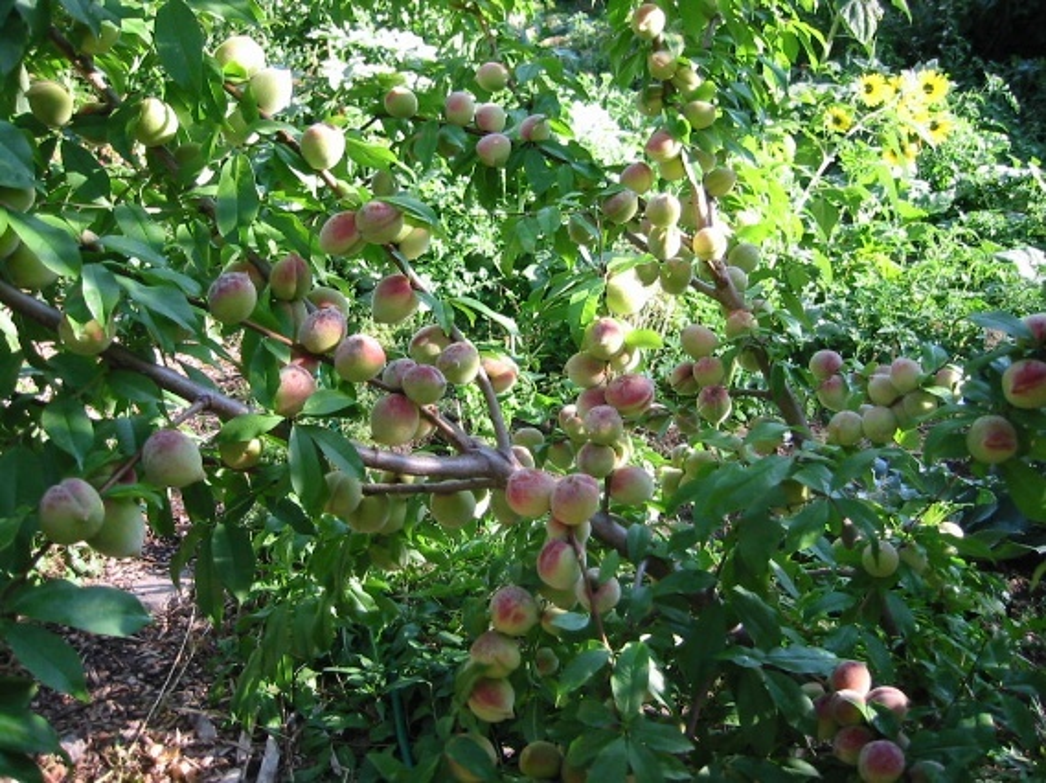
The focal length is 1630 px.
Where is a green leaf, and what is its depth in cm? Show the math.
Pixel: (83, 607)
Edge pixels: (15, 598), (151, 618)
Apparent size = √((151 - 15)² + (618 - 598)²) = 137 px
Actual size ≈ 9.9 cm
Depth = focal length × actual size / apparent size = 1630 × 9.9 / 137 = 117.8 cm
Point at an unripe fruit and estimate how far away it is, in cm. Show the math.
Pixel: (70, 511)
Edge pixels: (43, 532), (96, 491)
Apparent size = √((96 - 43)² + (532 - 491)²) = 67 px
Actual size ≈ 5.1 cm
Depth = focal length × actual size / apparent size = 1630 × 5.1 / 67 = 124.1 cm
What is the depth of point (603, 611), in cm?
156.4
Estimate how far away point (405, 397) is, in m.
1.582
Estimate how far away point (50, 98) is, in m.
1.573
